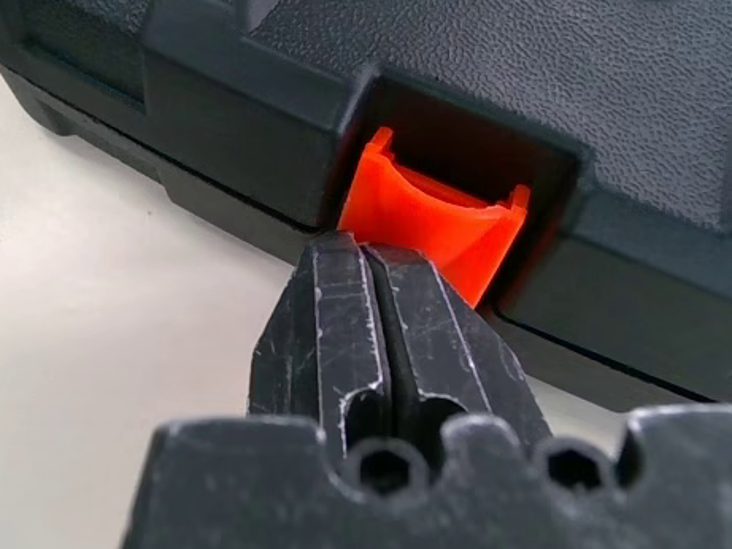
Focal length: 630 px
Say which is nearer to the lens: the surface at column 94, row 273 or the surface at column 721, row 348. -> The surface at column 721, row 348
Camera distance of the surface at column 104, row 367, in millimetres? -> 132 mm
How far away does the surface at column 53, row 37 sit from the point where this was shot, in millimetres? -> 111 mm
